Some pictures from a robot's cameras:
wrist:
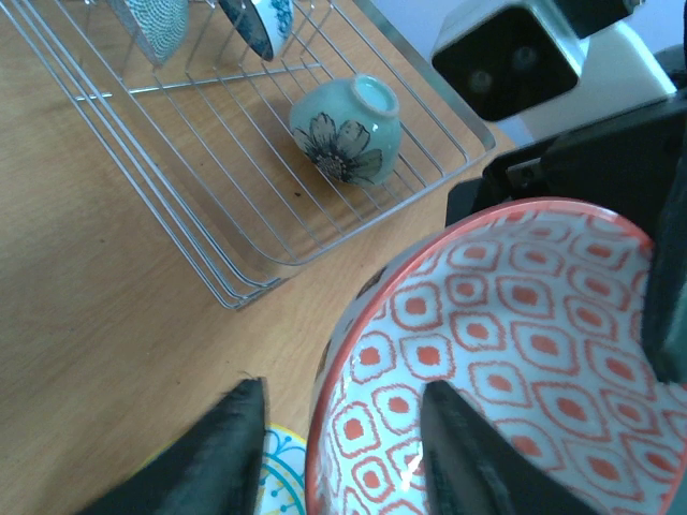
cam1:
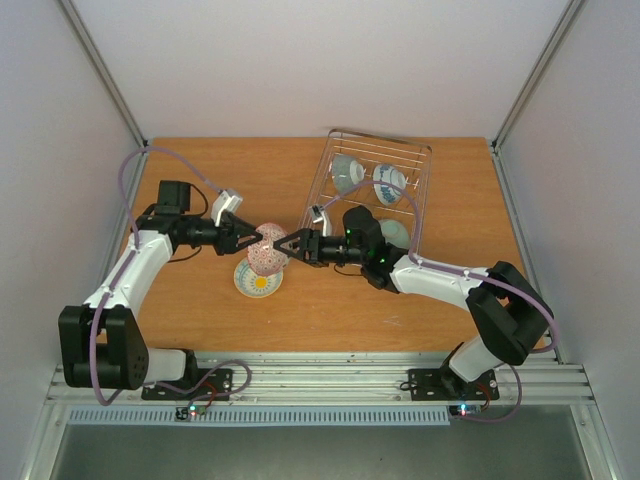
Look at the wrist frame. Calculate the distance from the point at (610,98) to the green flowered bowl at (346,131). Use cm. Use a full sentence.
distance from the point at (610,98) to the green flowered bowl at (346,131) is roughly 24.0 centimetres
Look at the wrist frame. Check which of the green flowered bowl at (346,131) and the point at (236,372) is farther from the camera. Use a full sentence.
Given the green flowered bowl at (346,131) and the point at (236,372), the farther one from the lens is the green flowered bowl at (346,131).
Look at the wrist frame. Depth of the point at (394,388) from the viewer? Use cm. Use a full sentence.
The scene depth at the point at (394,388) is 12.8 centimetres.
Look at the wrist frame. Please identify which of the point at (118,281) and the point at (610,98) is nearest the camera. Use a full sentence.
Weighing the point at (118,281) against the point at (610,98) for camera distance, the nearer is the point at (610,98).
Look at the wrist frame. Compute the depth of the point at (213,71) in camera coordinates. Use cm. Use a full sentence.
The point at (213,71) is at a depth of 42.9 centimetres.
